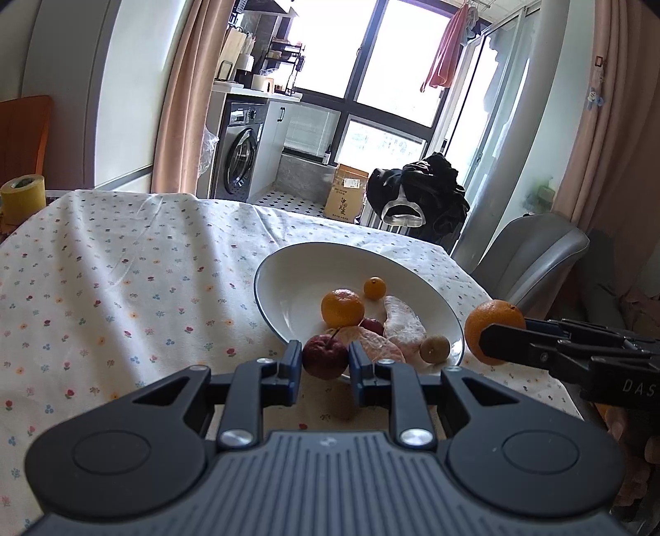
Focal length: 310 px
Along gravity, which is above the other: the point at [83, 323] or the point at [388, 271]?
The point at [388, 271] is higher.

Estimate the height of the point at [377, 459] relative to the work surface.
It's 0.134 m up.

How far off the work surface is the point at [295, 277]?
Its height is 0.020 m.

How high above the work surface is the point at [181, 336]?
It's 0.000 m up.

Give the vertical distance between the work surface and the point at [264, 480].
Its height is 0.130 m.

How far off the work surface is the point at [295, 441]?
Its height is 0.129 m.

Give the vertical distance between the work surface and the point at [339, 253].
It's 0.033 m up.

